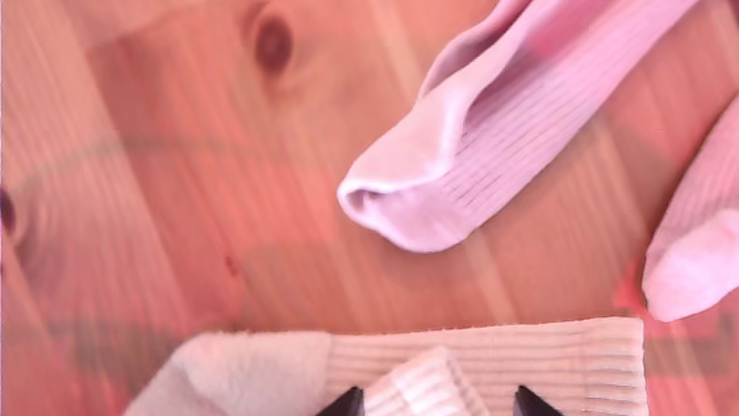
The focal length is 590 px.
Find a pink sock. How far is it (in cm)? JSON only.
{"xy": [492, 116], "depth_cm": 15.9}
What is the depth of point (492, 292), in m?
0.182
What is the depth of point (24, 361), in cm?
18.6
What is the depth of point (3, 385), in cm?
18.7
